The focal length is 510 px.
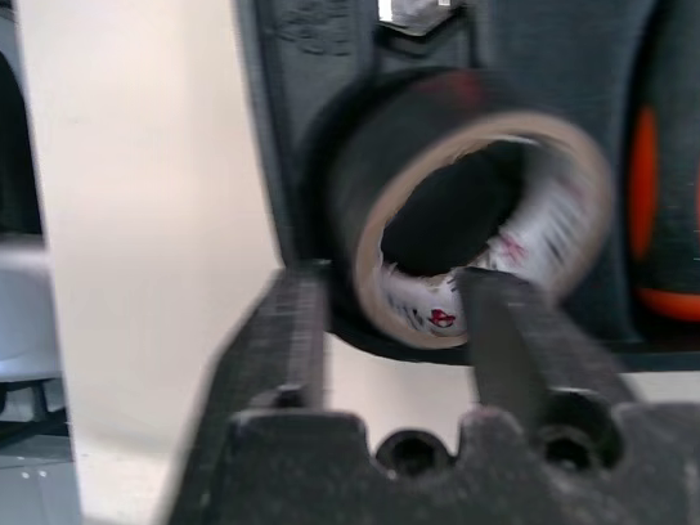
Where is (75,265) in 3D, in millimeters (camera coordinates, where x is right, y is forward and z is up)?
(-82, 152, -1)

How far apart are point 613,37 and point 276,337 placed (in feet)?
0.310

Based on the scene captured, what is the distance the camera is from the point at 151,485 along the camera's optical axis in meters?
0.157

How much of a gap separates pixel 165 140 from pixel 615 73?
11.4cm

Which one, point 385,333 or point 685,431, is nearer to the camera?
point 685,431

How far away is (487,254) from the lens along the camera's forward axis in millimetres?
126

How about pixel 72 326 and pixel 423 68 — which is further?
pixel 72 326

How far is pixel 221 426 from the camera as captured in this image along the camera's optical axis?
61mm

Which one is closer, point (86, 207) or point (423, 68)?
point (423, 68)

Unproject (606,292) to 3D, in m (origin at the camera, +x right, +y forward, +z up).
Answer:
(0.062, 0.120, -0.007)

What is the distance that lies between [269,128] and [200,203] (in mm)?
39

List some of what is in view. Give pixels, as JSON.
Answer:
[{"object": "tape roll", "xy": [467, 205]}]

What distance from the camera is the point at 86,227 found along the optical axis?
0.149 m

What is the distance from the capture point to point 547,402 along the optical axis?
0.212ft

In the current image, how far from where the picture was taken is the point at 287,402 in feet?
0.211

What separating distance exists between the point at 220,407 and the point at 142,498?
121mm

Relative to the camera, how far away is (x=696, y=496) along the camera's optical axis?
1.88 inches

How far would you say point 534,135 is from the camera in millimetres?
101
